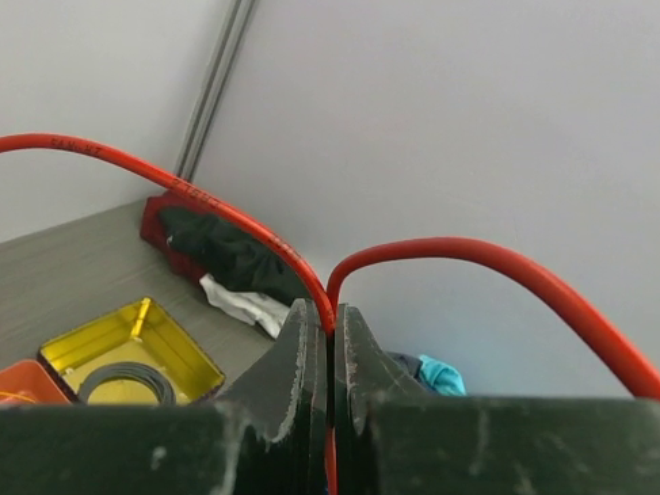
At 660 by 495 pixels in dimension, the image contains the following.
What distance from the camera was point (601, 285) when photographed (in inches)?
27.34

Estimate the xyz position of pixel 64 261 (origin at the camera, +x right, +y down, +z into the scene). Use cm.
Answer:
(-40.2, 2.0, 80.8)

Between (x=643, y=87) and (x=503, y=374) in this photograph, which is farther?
(x=503, y=374)

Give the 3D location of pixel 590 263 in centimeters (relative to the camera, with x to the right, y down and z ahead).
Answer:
(34.4, 2.1, 69.3)

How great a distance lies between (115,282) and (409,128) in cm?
50.2

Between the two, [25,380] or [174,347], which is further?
[174,347]

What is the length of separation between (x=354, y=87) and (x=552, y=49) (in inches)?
10.98

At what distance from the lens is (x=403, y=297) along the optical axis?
863 mm

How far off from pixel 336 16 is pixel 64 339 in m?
0.573

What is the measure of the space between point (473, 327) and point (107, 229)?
617mm

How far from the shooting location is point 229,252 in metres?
0.778

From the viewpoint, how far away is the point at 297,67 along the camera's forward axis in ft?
2.719

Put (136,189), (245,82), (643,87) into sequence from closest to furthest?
(643,87) < (245,82) < (136,189)

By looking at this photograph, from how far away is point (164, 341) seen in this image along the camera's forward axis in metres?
0.769

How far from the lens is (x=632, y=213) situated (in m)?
0.647

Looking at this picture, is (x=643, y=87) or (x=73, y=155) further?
(x=73, y=155)

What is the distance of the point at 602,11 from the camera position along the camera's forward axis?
597 millimetres

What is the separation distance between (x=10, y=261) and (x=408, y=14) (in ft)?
2.160

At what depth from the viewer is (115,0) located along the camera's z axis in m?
0.666

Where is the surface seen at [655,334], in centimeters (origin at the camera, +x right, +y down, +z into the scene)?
(42.4, 11.3, 67.9)

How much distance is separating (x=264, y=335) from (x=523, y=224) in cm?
43.8

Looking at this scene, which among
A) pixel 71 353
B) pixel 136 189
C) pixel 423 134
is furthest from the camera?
pixel 136 189

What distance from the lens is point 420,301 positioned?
0.848m
